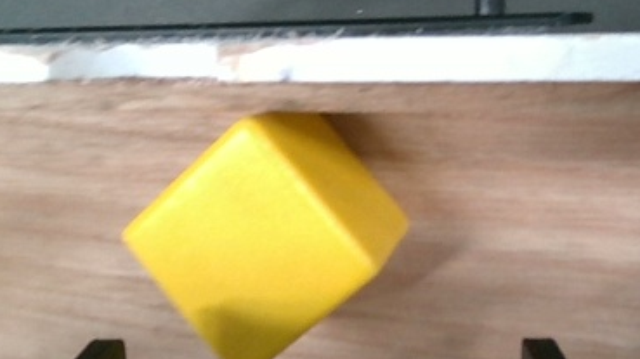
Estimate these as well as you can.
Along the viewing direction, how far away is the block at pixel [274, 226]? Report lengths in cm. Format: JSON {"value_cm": 15.6}
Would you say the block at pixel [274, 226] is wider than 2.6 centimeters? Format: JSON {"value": true}
